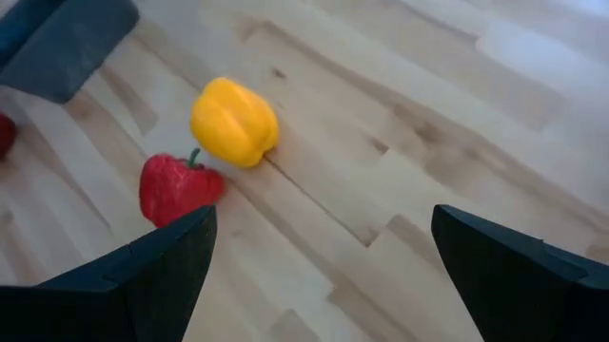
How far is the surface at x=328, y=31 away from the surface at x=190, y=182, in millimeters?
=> 229 mm
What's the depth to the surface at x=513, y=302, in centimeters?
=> 7.3 cm
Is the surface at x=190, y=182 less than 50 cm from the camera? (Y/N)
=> Y
